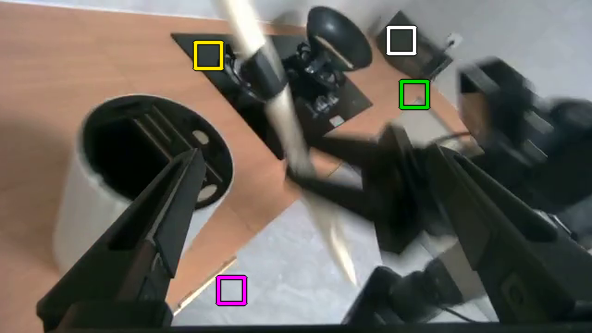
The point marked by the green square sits five feet from the camera.
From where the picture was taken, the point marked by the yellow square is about three feet away.
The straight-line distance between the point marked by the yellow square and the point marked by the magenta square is three feet.
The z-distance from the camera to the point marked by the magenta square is four feet.
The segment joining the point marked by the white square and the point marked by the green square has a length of one foot.
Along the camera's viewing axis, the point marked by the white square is five feet out.
